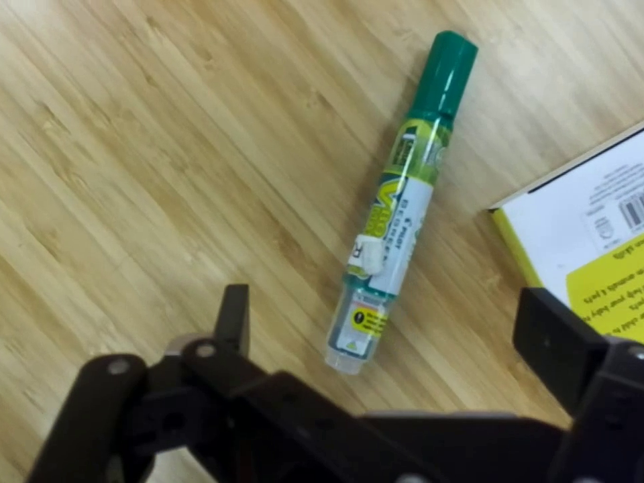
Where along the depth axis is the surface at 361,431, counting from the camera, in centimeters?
Roughly 8.3 centimeters from the viewpoint.

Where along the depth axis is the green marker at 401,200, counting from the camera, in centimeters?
Roughly 18.1 centimeters from the viewpoint.

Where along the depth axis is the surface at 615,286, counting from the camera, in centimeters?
Roughly 19.8 centimeters from the viewpoint.

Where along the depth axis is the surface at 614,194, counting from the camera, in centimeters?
Roughly 19.7 centimeters from the viewpoint.

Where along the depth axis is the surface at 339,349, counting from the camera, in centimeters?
Roughly 18.3 centimeters from the viewpoint.

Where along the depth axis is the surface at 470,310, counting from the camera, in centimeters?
Roughly 20.7 centimeters from the viewpoint.

